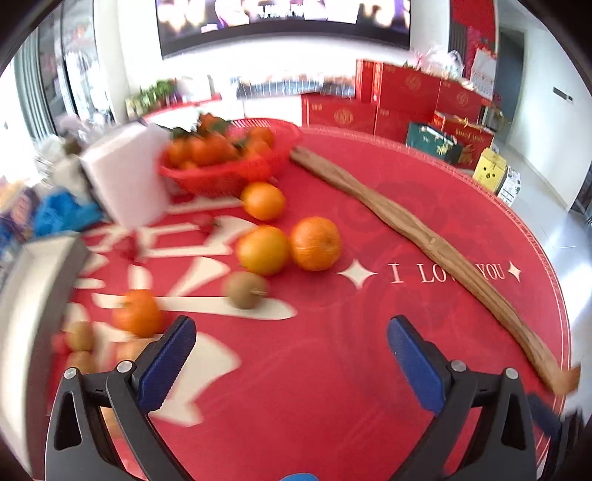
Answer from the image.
**Question:** If this photo were flipped upside down, would the paper towel roll appear below the brown round fruit at x=245, y=289?
**Answer:** yes

**Question:** In a 1x2 grid whose cells are indexed by increasing x, which cell contains the paper towel roll, column 1 or column 0?
**Answer:** column 0

**Question:** To put a marker next to the paper towel roll on the side nearest the brown round fruit at x=245, y=289, should it go on the left or right of the paper towel roll in the photo?
**Answer:** right

